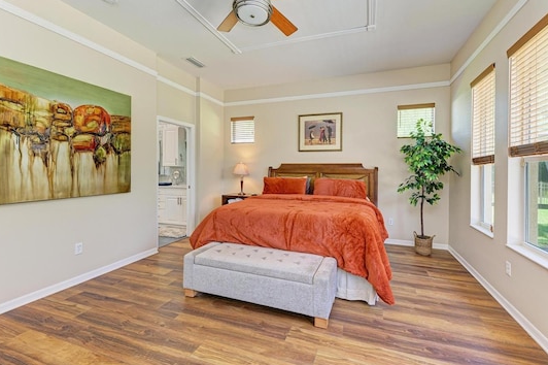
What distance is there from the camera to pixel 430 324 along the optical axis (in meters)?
2.09

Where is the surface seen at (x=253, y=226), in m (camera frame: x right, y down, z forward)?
(-0.21, 0.46, 2.78)

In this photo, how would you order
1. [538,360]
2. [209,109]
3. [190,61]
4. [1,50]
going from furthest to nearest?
[209,109], [190,61], [1,50], [538,360]

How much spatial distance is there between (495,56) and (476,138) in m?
0.99

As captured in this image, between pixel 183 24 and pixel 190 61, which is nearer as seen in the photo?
pixel 183 24

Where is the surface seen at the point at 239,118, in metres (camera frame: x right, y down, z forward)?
(-0.71, -1.38, 5.39)

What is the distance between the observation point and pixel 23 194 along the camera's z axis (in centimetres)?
249

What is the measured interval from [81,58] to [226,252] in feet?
8.83

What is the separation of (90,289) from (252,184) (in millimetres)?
3111

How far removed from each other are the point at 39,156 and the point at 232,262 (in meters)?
2.14

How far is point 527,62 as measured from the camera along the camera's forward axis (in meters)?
1.96

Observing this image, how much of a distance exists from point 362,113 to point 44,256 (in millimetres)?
4688

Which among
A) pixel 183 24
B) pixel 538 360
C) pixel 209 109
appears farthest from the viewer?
pixel 209 109

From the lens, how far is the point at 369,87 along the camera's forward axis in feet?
14.4

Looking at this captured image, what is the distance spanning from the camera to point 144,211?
382cm

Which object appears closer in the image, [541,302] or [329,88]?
[541,302]

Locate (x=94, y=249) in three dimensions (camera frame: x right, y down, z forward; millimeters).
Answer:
(-2099, 768, 3150)

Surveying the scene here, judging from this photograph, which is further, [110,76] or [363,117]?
[363,117]

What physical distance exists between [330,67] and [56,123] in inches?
147

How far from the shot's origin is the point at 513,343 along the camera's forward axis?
184cm

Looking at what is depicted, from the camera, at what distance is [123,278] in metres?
3.09

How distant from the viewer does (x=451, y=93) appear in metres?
3.85

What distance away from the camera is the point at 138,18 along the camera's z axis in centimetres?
287
